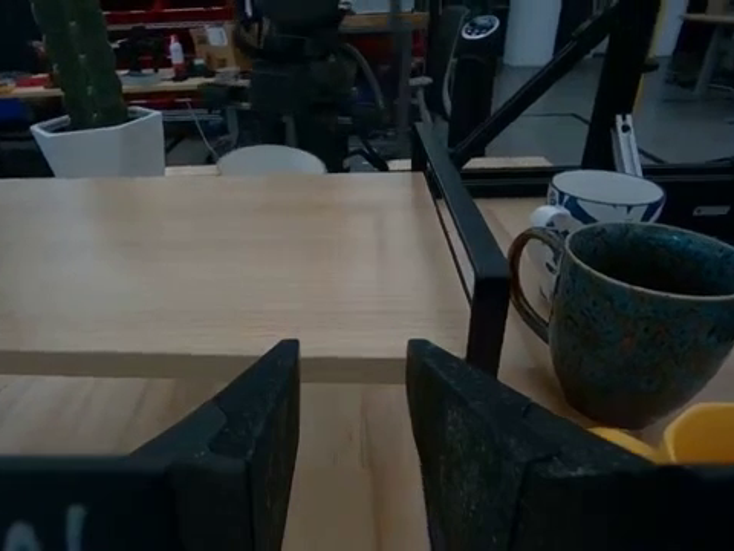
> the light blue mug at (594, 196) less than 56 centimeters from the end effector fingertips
yes
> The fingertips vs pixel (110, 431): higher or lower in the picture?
higher
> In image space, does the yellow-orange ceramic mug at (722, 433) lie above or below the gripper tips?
below
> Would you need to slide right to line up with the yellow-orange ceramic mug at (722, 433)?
yes
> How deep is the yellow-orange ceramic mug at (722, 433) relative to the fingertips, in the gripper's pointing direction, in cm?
7.7
